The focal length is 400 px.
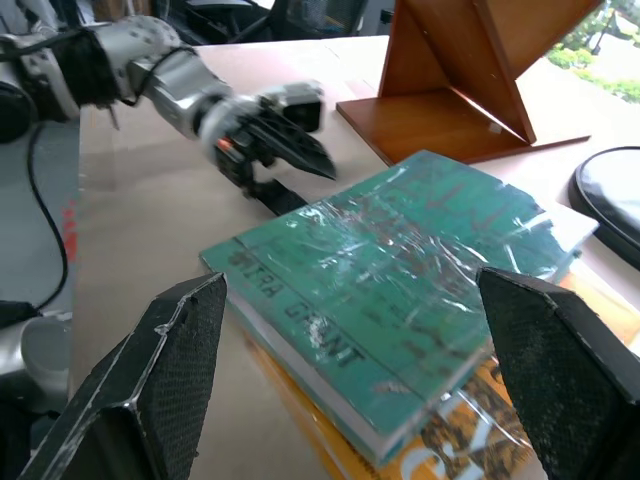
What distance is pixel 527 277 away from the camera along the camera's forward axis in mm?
89

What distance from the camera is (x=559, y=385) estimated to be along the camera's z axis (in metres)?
0.07

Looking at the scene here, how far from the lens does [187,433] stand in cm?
7.3

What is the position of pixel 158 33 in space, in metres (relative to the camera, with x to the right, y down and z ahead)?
(-0.131, -0.173, 0.327)

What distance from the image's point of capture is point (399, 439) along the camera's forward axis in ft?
0.57

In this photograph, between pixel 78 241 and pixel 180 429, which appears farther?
pixel 78 241

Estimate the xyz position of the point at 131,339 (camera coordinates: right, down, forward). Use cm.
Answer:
(-3.1, 1.7, 6.7)

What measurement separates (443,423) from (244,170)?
218 mm

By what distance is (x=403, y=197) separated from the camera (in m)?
0.29

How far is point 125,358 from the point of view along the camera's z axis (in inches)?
2.50

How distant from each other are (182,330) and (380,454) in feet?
0.44

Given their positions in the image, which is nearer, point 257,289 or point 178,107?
point 257,289

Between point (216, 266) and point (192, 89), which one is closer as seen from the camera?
point (216, 266)

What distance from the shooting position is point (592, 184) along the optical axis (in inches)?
15.03

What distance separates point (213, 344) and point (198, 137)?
0.881 feet

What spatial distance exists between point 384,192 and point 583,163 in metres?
0.26

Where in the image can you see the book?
(400, 260)

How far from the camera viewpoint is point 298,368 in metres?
0.19
